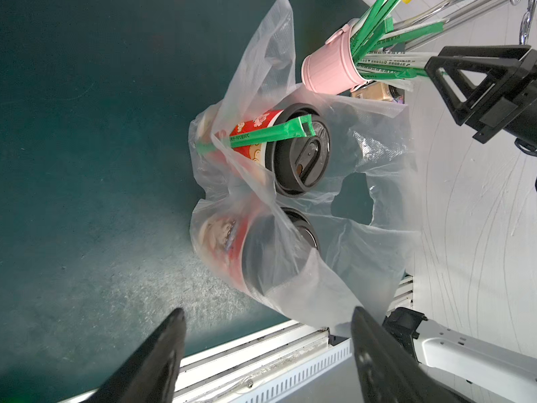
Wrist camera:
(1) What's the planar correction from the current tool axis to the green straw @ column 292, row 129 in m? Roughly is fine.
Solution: 0.02m right / 0.05m up
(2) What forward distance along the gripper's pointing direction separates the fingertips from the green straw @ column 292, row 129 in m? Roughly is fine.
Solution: approximately 0.11m
